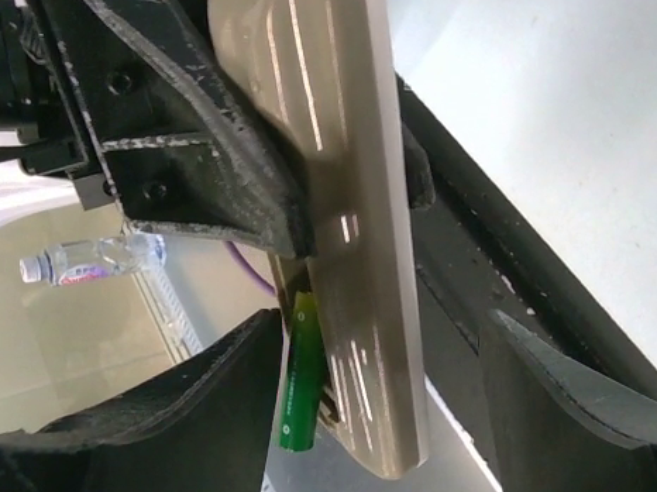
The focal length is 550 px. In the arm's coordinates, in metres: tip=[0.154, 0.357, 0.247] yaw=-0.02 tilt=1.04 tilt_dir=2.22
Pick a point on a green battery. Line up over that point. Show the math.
Green battery: pixel (308, 365)
Where the gripper would land: (379, 318)
Error right in the picture ~ -0.004 m
Error up in the picture ~ -0.009 m
Picture right, in the arm's axes = (cos(yaw), sin(yaw)) = (cos(-0.02), sin(-0.02)) = (1.000, -0.020)
Picture up, in the arm's axes = (-sin(yaw), cos(yaw)) = (0.020, 1.000)
Move = error right * picture right + error up * picture up = -0.004 * (1.000, -0.020) + (-0.009) * (0.020, 1.000) = (-0.004, -0.009) m
Goal = tip + move = (0.154, 0.357) + (-0.004, -0.009) = (0.150, 0.348) m
Length of the move = sqrt((-0.004)**2 + (-0.009)**2) = 0.010 m
Lined up before the move (within 0.02 m)? 0.010 < 0.02, so yes
